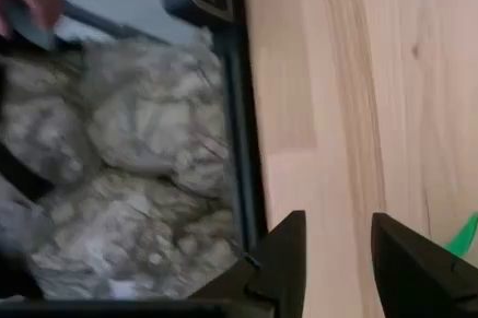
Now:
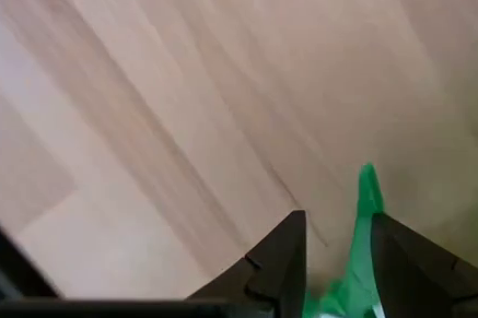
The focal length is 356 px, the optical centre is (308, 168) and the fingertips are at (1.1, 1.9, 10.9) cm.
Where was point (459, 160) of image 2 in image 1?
out of view
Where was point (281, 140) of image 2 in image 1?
[438, 175]
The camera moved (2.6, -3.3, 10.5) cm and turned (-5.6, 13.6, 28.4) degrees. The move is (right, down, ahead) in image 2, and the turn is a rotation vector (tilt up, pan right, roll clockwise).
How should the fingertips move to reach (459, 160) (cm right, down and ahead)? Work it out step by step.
In image 1: out of view, so can't triangulate
Estimated depth ≈ 12.3 cm
Right of the camera = (x - centre x) * depth / focal length = (459 - 308) * 12.3 / 356 = 5.2 cm
Down from the camera = (y - centre y) * depth / focal length = (160 - 168) * 12.3 / 356 = -0.3 cm
Offset = (right, down, depth) - fingertips = (5.2, -0.3, 12.3) - (1.1, 1.9, 10.9) = (4.1, -2.2, 1.4) cm
Between the fingers? no
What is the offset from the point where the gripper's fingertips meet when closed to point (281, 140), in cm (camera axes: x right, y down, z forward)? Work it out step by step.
In image 1: (438, 175)
Lens distortion: small
Corrected for the turn = (438, 175) rotated by (5.6, -13.6, -28.4) degrees = (332, 102)
Shift in x = 332 - 281 = 51 px
Pixels from centre = 332 - 308 = 24 px
Depth = (focal length * move right - pixels from centre * move ahead) / shift = (356 * 2.6 - 24 * 10.5) / 51 = (925.6 - 252) / 51 = 673.6 / 51 = 13.2 cm
Right of the camera = (x - centre x) * depth / focal length = (281 - 308) * 13.2 / 356 = -1.0 cm
Down from the camera = (y - centre y) * depth / focal length = (140 - 168) * 13.2 / 356 = -1.0 cm
Offset = (right, down, depth) - fingertips = (-1.0, -1.0, 13.2) - (1.1, 1.9, 10.9) = (-2.1, -2.9, 2.3) cm
Between the fingers? no
